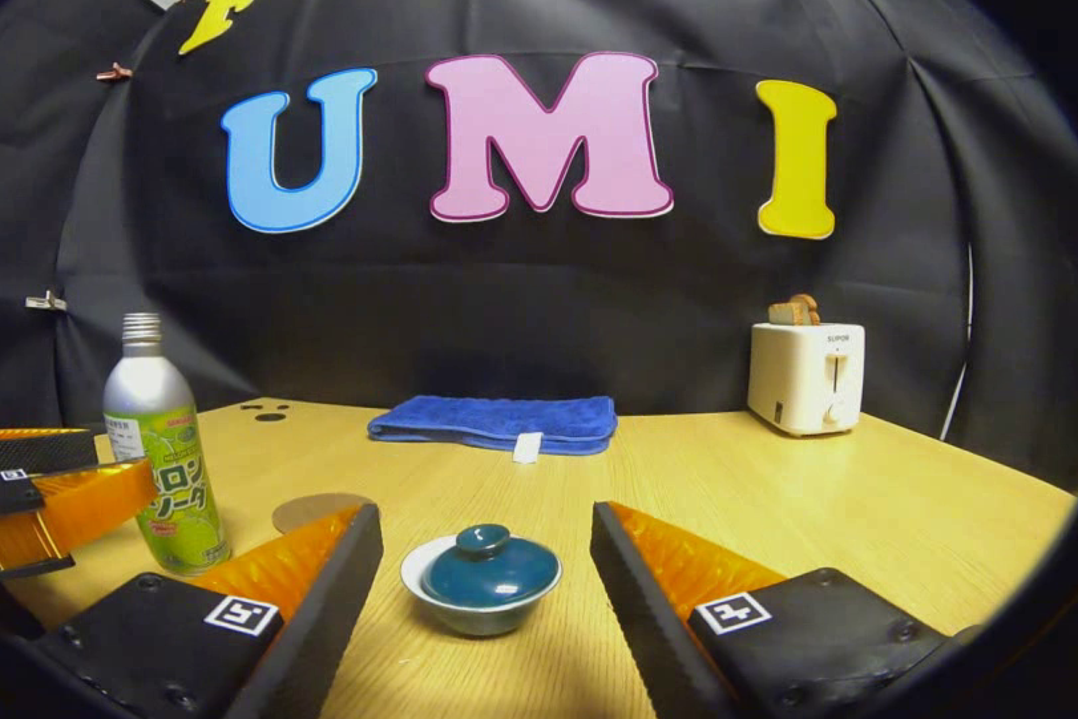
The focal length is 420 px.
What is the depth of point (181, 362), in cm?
81.6
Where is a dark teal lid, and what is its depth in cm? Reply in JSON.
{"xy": [491, 566], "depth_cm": 17.7}
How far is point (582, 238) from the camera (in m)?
0.639
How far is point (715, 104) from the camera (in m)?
0.524
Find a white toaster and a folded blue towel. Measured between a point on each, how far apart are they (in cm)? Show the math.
White toaster: pixel (806, 376), depth ~ 44.2 cm
Folded blue towel: pixel (495, 421), depth ~ 61.9 cm
Offset across the image ~ 41.5 cm
Depth offset = 61.9 - 44.2 = 17.7 cm
Straight-line distance = sqrt(offset across the image**2 + depth offset**2) = sqrt(41.5**2 + 17.7**2) = 45.1 cm
